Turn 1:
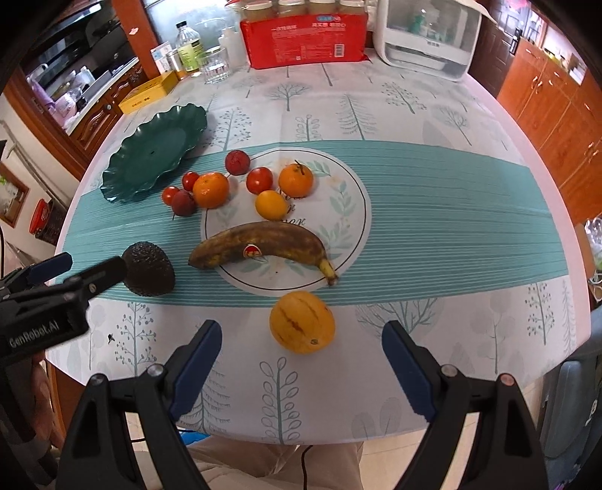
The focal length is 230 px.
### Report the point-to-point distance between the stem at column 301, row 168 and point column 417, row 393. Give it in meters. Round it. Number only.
0.23

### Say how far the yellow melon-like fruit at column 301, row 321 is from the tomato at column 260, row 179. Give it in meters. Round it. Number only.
0.17

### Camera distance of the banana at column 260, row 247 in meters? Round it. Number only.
0.22

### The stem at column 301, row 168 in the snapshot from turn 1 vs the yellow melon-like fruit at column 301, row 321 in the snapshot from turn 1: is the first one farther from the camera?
yes

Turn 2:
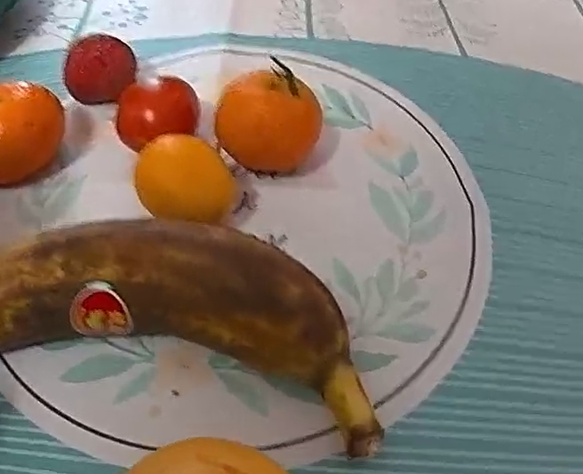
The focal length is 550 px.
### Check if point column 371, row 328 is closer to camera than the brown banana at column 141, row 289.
no

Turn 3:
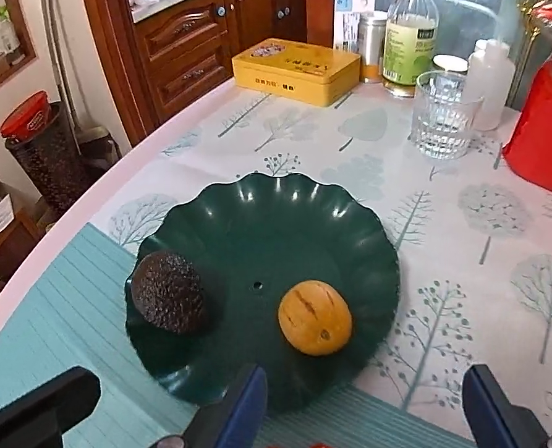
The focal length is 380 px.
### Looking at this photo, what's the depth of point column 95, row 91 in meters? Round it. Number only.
1.28

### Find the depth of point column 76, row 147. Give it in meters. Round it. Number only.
1.29

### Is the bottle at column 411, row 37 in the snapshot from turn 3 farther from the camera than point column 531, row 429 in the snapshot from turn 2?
yes

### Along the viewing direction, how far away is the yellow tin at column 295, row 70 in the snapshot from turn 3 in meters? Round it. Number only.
0.51

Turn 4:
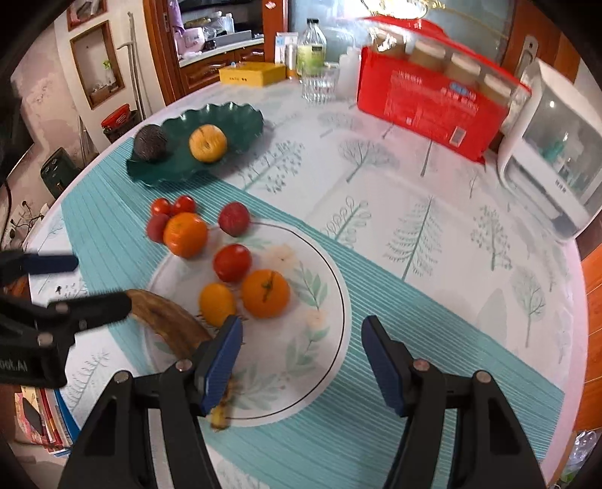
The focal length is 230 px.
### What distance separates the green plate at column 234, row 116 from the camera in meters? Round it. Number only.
0.35

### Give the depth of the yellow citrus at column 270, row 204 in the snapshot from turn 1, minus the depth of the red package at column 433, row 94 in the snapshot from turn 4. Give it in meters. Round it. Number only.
-0.04

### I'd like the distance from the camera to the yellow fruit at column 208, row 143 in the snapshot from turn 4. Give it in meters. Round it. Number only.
0.26

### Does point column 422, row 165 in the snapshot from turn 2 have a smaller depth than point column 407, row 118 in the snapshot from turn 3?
yes

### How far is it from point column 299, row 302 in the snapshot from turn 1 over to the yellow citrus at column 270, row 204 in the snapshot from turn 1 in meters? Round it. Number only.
0.11

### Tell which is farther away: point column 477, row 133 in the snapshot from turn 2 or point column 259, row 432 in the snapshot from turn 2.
point column 477, row 133 in the snapshot from turn 2

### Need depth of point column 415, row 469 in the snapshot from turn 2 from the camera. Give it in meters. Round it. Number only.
0.14

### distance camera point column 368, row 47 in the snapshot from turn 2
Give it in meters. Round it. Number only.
0.27

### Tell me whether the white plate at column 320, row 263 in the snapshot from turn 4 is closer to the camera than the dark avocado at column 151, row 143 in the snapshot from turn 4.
yes

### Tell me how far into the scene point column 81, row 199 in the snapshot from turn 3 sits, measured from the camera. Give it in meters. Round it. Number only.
0.47

